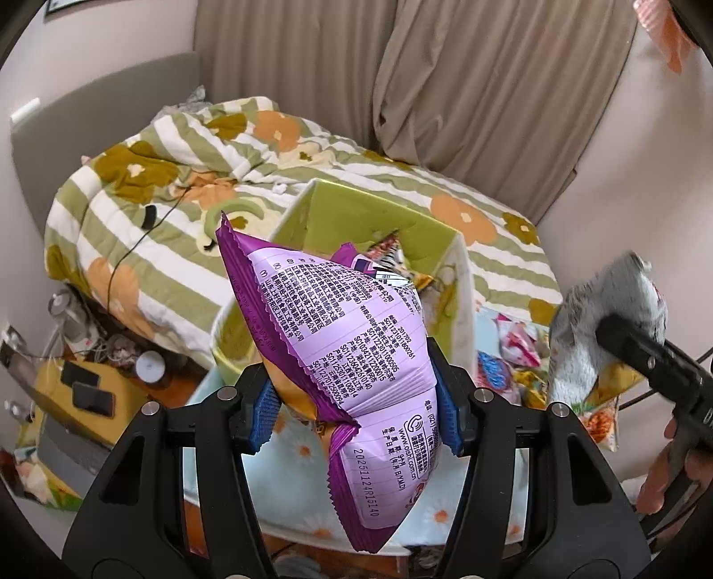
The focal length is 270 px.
Operator: Estimate the distance between the camera and the purple packet located at (x=343, y=338).
Robot: 3.1 inches
Operator: Are the camera and the purple snack bag located at (x=356, y=356) less than 2 inches apart? Write 1 for yes and 0 for no.
Robot: 0
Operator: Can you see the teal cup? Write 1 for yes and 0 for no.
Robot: 0
Operator: Find the green box. Give the pixel, then the depth in inches.
Robot: (x=379, y=218), 17.0 inches
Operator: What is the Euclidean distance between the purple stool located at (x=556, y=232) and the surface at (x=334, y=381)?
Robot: There isn't a purple stool in this view.
